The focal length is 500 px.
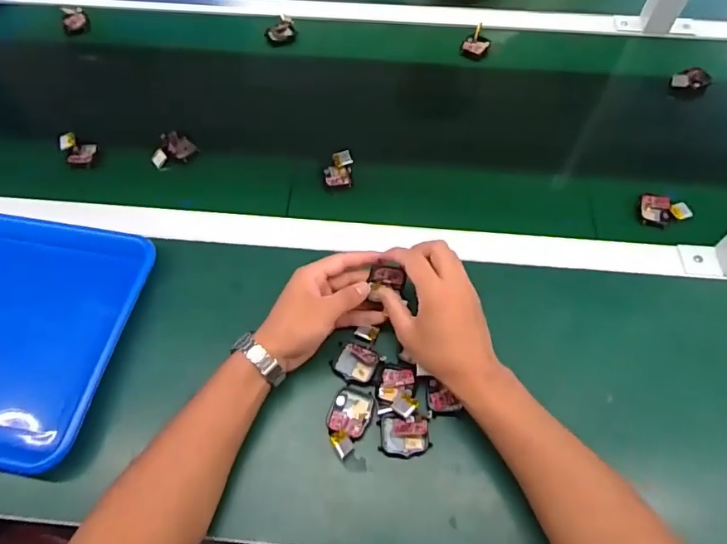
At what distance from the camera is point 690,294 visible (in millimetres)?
536

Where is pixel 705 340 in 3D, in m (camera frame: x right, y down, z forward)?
(0.348, 0.070, 0.512)

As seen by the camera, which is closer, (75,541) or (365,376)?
(75,541)

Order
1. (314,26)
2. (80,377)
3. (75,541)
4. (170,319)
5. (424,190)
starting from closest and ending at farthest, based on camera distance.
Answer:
(75,541) → (80,377) → (170,319) → (424,190) → (314,26)

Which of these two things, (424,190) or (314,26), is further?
(314,26)

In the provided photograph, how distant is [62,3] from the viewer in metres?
0.791

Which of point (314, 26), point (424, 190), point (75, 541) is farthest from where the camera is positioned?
point (314, 26)

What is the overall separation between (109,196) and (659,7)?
806mm

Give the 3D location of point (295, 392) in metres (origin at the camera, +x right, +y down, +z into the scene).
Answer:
(-0.067, 0.119, 0.493)

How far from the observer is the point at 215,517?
0.432 meters

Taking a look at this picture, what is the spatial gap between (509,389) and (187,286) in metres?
0.355

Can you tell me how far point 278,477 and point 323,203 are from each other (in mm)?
313

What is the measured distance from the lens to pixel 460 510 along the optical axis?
43.6 cm

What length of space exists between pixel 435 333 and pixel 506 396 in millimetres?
77

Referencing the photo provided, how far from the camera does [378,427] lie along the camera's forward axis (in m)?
0.466

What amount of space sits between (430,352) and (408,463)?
0.107 m

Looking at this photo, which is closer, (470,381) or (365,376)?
(470,381)

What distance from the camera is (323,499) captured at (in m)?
0.445

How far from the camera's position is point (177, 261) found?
552mm

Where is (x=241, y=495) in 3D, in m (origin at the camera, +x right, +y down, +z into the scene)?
(-0.109, 0.199, 0.447)

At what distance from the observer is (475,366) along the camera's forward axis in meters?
0.424

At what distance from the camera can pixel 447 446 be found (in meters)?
0.458

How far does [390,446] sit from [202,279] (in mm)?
277
